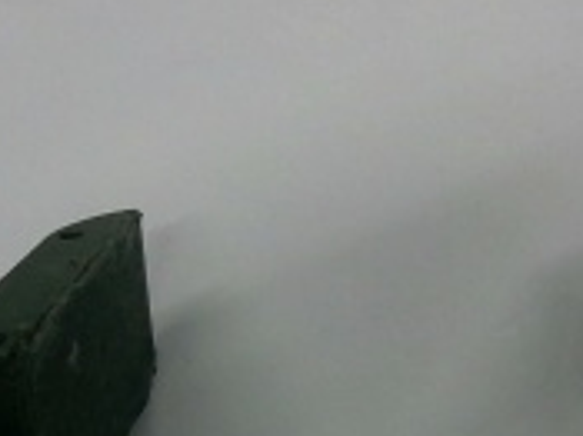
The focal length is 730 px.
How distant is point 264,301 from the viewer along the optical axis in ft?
0.473

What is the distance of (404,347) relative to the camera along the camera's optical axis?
0.139 m

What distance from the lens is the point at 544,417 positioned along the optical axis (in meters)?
0.132

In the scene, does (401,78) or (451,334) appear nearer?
(451,334)

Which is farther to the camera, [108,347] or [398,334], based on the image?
[398,334]

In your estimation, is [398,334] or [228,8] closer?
[398,334]

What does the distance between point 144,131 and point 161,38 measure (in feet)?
0.078

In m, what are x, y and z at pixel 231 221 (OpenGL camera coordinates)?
(-0.012, -0.001, -0.152)

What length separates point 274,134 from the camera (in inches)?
6.27

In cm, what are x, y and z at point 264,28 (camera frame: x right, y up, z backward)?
(-0.6, 4.3, -17.0)

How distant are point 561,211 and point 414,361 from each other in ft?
0.150

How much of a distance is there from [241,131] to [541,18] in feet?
0.247

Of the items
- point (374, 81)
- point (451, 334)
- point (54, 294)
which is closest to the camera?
point (54, 294)

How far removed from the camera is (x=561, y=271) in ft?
0.474

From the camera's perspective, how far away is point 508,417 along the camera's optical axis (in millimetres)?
133

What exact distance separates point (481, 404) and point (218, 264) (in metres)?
0.059

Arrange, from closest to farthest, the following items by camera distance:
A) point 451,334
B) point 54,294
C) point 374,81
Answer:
1. point 54,294
2. point 451,334
3. point 374,81

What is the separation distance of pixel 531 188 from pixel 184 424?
0.086 metres

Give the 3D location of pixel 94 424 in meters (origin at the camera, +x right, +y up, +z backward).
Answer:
(-0.024, -0.026, -0.090)

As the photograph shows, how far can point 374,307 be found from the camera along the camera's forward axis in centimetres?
14.3

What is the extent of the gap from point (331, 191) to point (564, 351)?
0.057m

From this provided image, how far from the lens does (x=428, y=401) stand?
13.5cm

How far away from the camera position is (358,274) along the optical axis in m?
0.146
